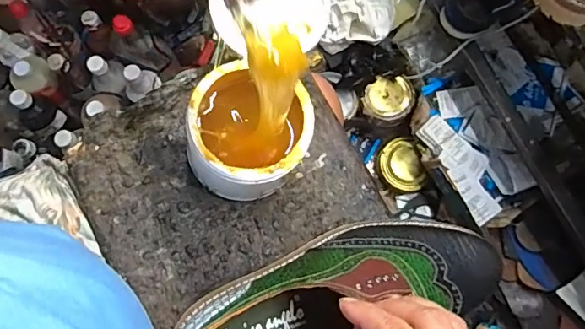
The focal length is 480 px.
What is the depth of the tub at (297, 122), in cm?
42.2
